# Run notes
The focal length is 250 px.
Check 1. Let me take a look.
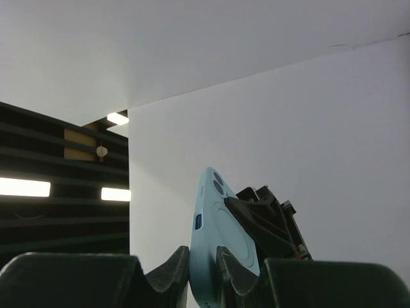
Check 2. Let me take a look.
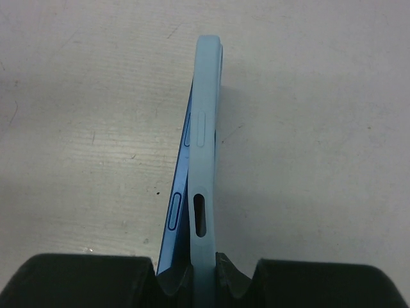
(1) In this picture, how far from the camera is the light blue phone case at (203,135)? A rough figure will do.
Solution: 0.09 meters.
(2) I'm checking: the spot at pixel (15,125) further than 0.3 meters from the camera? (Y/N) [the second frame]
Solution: N.
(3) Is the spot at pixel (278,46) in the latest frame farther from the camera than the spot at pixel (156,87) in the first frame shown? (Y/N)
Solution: N.
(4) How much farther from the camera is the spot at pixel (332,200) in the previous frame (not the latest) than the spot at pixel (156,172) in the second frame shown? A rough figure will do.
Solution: 0.49 meters.
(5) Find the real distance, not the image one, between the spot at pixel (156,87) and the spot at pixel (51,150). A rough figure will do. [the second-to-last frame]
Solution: 1.41 meters.
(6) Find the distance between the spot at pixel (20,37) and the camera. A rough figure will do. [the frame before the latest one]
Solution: 0.55 meters.
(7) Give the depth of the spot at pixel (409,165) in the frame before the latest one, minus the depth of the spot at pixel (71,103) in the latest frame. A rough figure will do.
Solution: 0.42 meters.
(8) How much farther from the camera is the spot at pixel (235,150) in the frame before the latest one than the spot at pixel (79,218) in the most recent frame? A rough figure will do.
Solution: 0.61 meters.
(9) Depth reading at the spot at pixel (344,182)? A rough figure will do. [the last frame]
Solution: 0.18 meters.
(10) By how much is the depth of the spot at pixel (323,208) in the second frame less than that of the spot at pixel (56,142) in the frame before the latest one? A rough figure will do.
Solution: 1.61 meters.
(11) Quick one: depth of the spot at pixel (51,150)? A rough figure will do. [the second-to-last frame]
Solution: 1.81 meters.
